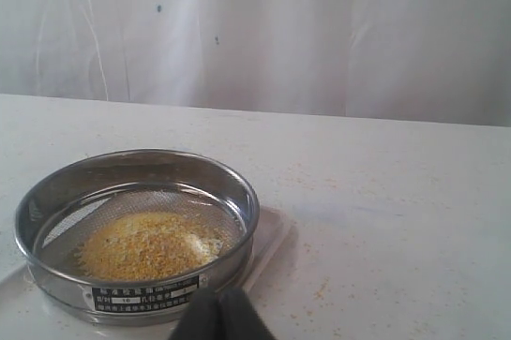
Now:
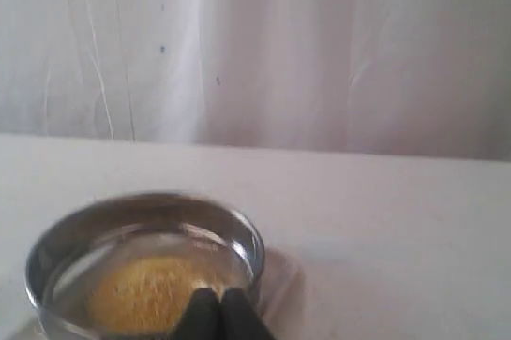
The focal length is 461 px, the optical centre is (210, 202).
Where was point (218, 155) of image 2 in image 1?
[214, 116]
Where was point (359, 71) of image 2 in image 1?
[360, 32]
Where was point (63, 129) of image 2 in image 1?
[56, 89]
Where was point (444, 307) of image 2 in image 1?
[435, 263]
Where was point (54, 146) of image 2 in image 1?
[47, 104]
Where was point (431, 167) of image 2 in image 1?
[429, 131]
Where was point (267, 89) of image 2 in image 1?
[266, 50]
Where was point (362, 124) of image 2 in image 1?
[361, 88]
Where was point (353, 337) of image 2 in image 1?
[343, 290]
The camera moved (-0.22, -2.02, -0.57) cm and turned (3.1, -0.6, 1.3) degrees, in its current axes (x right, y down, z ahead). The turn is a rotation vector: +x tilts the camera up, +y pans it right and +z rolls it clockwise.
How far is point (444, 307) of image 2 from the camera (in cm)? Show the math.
Same point in image 1: (435, 263)
Lens distortion: small
Corrected for the turn = (435, 263) rotated by (-3.1, 0.6, -1.3) degrees = (445, 284)
Disparity in y = 284 - 307 = -23 px
Pixels from centre = 284 - 202 = 82 px
Depth = (focal length * move down - pixels from centre * move ahead) / disparity = (461 * (-2.02) - 82 * (-0.57)) / (-23) = (-931.22 - (-46.74)) / (-23) = -884.48 / (-23) = 38.5 cm
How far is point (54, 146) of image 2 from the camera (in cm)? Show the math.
Same point in image 1: (47, 104)
Lens distortion: small
Corrected for the turn = (47, 104) rotated by (-3.1, 0.6, -1.3) degrees = (52, 134)
Disparity in y = 134 - 146 = -12 px
Pixels from centre = 134 - 202 = -68 px
Depth = (focal length * move down - pixels from centre * move ahead) / disparity = (461 * (-2.02) - (-68) * (-0.57)) / (-12) = (-931.22 - 38.76) / (-12) = -969.98 / (-12) = 80.8 cm
